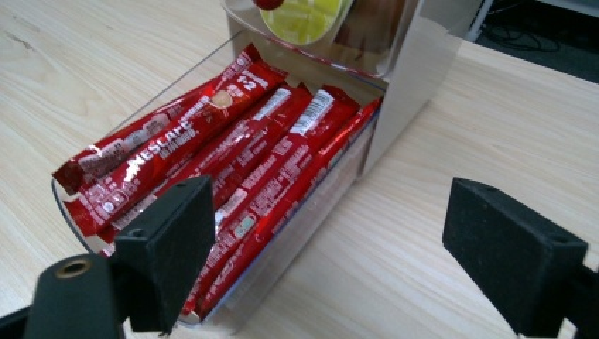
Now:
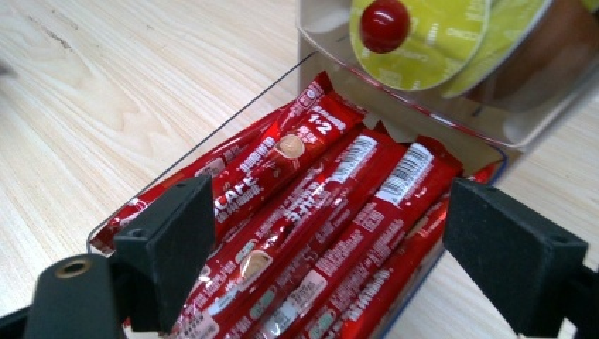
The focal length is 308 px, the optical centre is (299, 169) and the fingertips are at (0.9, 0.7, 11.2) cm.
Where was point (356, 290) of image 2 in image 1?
[272, 199]
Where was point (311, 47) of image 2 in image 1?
[239, 24]
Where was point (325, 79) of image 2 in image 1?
[253, 50]
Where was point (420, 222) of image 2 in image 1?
[324, 148]
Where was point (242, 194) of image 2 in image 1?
[180, 135]
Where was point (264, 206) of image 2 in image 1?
[202, 149]
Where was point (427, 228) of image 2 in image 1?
[325, 147]
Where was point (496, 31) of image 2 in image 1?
out of view
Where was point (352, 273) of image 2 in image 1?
[267, 186]
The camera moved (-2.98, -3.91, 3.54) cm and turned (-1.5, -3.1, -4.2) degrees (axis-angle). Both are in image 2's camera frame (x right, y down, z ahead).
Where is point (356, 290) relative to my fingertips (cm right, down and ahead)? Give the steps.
Match in image 1: (272, 199)
Lens distortion: small
With the camera's turn undone = (272, 199) rotated by (1.5, 3.1, 4.2) degrees = (287, 189)
Parallax in y = 189 - 290 = -101 px
Pixels from centre = 189 - 169 = 20 px
Depth = (focal length · move down - pixels from centre · move ahead) / parallax = (308 · (-3.91) - 20 · 3.54) / (-101) = (-1204.28 - 70.8) / (-101) = -1275.08 / (-101) = 12.6 cm
Right of the camera = (x - centre x) · depth / focal length = (356 - 299) · 12.6 / 308 = 2.3 cm
Down from the camera = (y - centre y) · depth / focal length = (290 - 169) · 12.6 / 308 = 4.9 cm
From the fingertips = (right, down, depth) - fingertips = (2.3, 4.9, 12.6) - (0.9, 0.7, 11.2) = (1.4, 4.2, 1.4) cm
Would the fingertips close on that exact spot? no
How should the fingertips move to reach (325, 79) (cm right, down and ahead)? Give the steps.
Match in image 1: (253, 50)
Lens distortion: small
With the camera's turn undone = (253, 50) rotated by (1.5, 3.1, 4.2) degrees = (279, 39)
Parallax in x = 279 - 325 = -46 px
Pixels from centre = 279 - 299 = -20 px
Depth = (focal length · move right - pixels from centre · move ahead) / parallax = (308 · (-2.98) - (-20) · 3.54) / (-46) = (-917.84 - (-70.8)) / (-46) = -847.04 / (-46) = 18.4 cm
Right of the camera = (x - centre x) · depth / focal length = (325 - 299) · 18.4 / 308 = 1.6 cm
Down from the camera = (y - centre y) · depth / focal length = (79 - 169) · 18.4 / 308 = -5.4 cm
From the fingertips = (right, down, depth) - fingertips = (1.6, -5.4, 18.4) - (0.9, 0.7, 11.2) = (0.7, -6.1, 7.2) cm
Would the fingertips close on that exact spot? no
